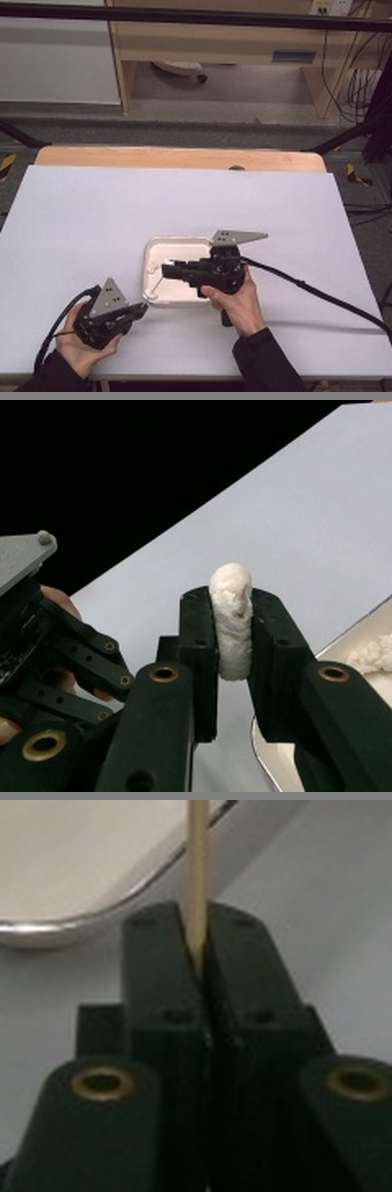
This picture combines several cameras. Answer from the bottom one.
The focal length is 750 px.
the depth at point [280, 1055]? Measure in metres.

0.075

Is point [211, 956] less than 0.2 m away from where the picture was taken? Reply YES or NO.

YES

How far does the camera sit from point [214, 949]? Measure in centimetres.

9.0

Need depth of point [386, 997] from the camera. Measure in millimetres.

152

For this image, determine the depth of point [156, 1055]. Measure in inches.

3.1

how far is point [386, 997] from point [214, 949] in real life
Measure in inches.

2.8

